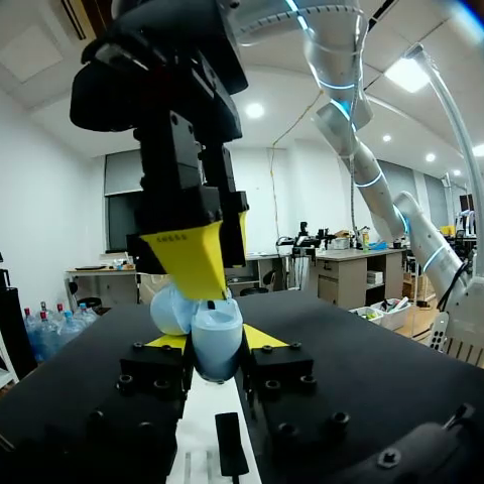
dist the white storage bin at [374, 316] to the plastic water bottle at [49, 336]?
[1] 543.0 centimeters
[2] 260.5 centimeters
[2]
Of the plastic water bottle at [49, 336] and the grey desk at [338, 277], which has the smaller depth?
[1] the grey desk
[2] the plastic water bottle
[2]
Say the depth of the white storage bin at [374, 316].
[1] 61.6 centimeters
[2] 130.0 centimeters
[2]
